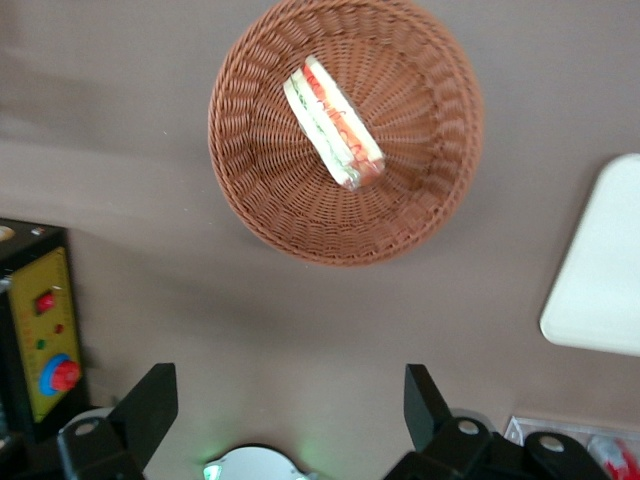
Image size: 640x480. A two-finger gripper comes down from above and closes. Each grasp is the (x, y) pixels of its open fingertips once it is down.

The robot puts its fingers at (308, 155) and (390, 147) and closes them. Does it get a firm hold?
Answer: Yes

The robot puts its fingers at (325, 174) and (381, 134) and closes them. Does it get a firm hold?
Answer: Yes

